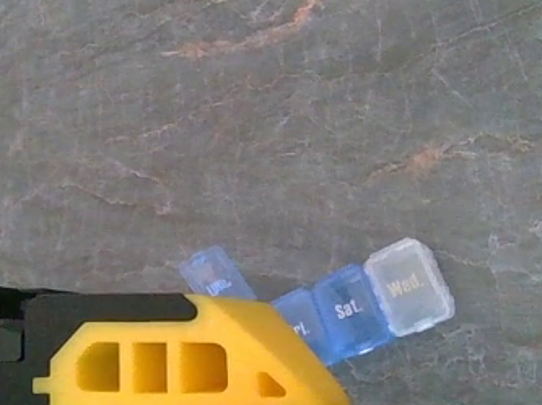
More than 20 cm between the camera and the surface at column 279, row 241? Yes.
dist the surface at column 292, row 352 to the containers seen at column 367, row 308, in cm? Approx. 17 cm.
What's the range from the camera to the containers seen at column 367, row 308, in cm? Approx. 30 cm.
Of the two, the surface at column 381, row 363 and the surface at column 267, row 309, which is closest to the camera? The surface at column 267, row 309.
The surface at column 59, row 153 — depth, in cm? Approx. 45 cm.
